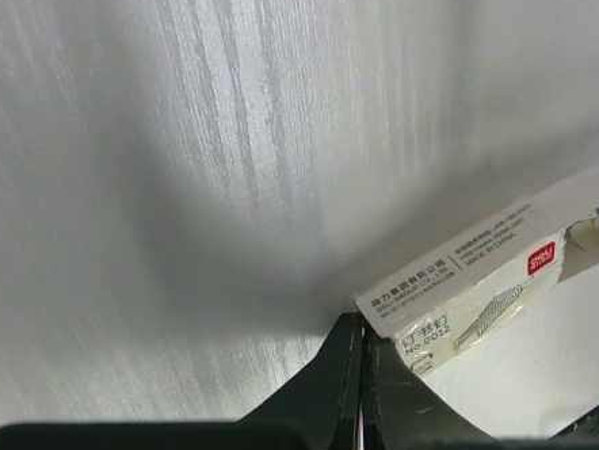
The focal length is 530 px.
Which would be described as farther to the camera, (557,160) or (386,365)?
(557,160)

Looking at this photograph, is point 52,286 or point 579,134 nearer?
point 52,286

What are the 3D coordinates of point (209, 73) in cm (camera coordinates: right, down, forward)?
(-1.6, -2.7, 10.1)

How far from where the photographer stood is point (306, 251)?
13.0 cm

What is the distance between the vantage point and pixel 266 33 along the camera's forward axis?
0.103 metres

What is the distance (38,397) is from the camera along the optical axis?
0.114 metres

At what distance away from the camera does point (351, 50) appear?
112mm

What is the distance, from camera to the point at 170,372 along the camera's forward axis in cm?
12.7

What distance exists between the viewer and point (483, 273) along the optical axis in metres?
0.122

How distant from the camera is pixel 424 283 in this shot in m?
0.125

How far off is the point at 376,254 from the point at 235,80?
0.060 metres

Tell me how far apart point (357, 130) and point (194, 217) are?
1.61 inches

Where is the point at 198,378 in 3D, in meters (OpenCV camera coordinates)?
(-0.025, 0.038, 0.131)

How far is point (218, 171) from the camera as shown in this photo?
110mm

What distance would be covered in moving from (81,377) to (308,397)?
0.186ft

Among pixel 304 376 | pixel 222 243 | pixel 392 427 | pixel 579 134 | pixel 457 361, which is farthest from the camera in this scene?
pixel 457 361

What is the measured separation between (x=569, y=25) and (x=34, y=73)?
0.414ft

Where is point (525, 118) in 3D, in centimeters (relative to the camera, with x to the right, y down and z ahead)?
(6.3, -3.0, 14.4)

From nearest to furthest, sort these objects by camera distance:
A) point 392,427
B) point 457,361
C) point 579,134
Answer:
point 392,427 < point 579,134 < point 457,361

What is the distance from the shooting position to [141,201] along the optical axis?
0.347 feet

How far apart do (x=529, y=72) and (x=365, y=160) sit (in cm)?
5.3

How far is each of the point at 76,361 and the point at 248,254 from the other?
42mm

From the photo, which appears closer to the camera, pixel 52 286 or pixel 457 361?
pixel 52 286
